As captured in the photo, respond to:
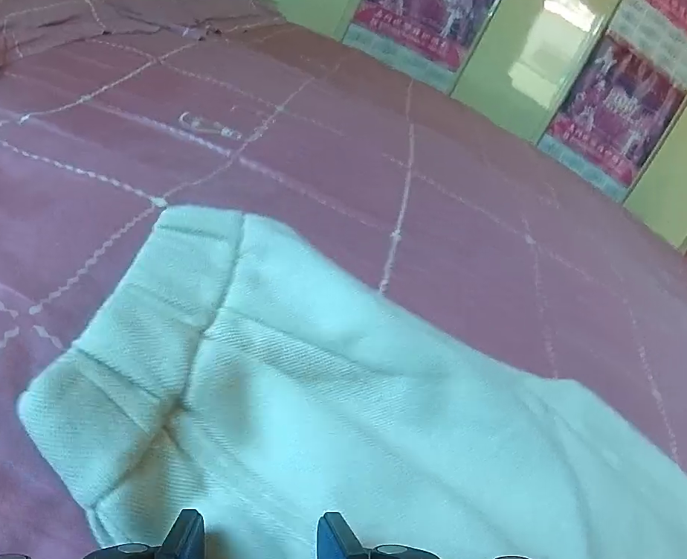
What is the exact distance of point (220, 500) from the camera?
151mm

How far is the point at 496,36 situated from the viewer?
5.742 feet

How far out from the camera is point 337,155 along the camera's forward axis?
0.548m

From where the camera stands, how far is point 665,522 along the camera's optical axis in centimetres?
29.8

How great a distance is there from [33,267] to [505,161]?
2.826 ft

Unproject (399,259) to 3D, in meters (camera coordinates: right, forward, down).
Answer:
(0.043, 0.428, -0.016)

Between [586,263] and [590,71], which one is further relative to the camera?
[590,71]

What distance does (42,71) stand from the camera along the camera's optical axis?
0.459 m

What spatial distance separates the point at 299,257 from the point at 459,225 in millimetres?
315

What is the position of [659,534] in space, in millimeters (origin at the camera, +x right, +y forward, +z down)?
(205, 283, 143)

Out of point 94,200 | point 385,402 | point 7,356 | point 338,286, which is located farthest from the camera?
point 94,200

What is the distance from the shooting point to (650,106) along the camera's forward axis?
5.838 ft

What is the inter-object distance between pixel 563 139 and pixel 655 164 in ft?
1.281

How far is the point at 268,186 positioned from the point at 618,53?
5.971ft

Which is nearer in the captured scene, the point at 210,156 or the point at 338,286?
the point at 338,286

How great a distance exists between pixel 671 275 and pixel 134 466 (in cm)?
110.5

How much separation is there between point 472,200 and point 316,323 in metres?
0.429

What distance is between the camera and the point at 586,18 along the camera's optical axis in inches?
65.56

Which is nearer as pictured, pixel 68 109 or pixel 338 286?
pixel 338 286

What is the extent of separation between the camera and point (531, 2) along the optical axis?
1673 mm

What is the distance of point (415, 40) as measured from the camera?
70.48 inches

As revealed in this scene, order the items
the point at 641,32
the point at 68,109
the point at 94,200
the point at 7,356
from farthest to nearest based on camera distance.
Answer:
the point at 641,32 → the point at 68,109 → the point at 94,200 → the point at 7,356

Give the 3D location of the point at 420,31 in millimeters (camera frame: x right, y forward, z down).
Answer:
(281, 1772, -854)
